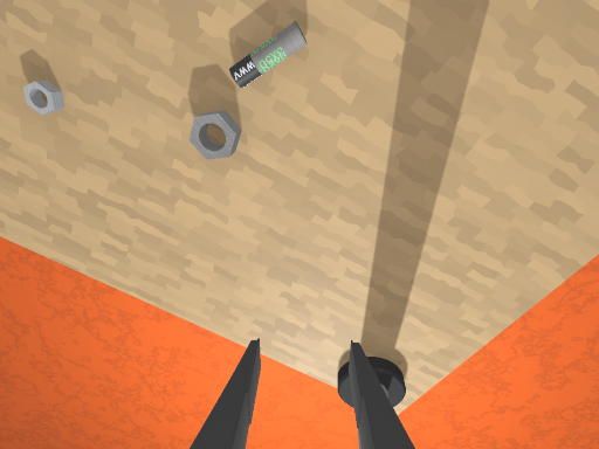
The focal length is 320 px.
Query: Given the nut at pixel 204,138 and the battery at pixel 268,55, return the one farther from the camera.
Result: The nut
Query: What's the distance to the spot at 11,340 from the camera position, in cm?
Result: 155.3 centimeters
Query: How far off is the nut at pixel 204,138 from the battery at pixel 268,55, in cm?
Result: 9.5 centimeters
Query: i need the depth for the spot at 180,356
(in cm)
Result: 147.5 centimeters
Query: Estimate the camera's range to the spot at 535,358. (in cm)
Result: 126.1 centimeters
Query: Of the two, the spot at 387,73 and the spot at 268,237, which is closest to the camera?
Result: The spot at 387,73
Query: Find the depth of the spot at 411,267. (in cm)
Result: 34.7 centimeters
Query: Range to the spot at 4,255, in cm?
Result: 129.8 centimeters
